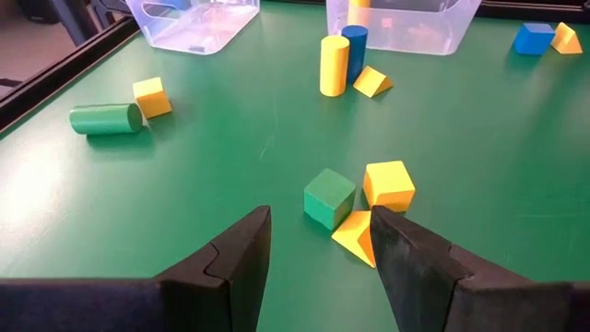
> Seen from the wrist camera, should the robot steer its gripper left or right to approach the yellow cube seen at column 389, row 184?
Right.
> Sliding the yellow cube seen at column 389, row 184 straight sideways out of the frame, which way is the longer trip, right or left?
Left.
